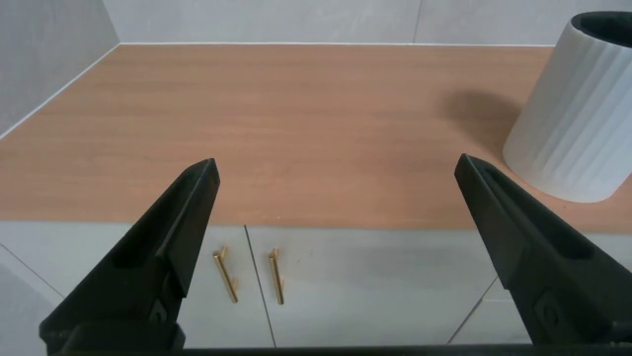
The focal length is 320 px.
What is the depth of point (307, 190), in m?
0.415
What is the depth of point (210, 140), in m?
0.494
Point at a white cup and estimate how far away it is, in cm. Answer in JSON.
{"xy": [583, 109], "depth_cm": 33.9}
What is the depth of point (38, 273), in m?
0.499
